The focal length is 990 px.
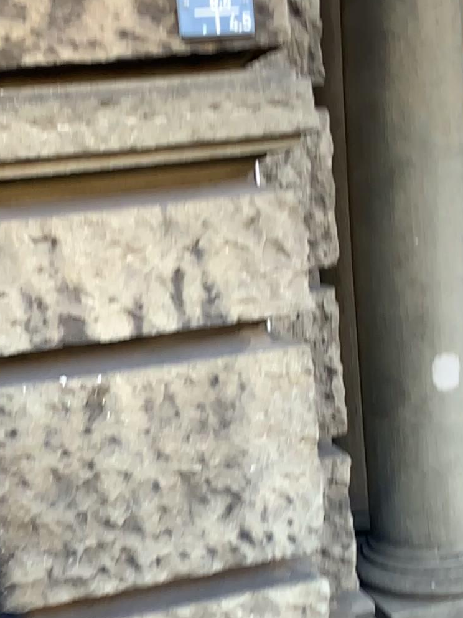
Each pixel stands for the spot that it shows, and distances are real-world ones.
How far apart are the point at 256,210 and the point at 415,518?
180 cm

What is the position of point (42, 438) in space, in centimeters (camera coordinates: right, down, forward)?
(-36, 25, 186)

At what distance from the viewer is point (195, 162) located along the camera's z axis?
1.96m

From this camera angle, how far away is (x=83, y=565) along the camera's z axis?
191 cm

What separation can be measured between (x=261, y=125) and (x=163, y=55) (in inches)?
8.7

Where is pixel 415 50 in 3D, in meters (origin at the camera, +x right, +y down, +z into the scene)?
(0.57, -0.80, 3.18)

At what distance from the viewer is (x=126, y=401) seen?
1.90 metres

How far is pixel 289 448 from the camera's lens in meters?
2.02

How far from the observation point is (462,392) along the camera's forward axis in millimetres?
3405

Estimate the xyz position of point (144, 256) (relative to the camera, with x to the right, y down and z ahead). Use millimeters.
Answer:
(-165, -98, 1880)

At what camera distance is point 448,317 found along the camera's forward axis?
3.27m

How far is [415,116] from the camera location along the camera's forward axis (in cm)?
320

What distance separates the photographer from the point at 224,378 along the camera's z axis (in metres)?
1.96

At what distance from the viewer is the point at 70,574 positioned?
1.90 m
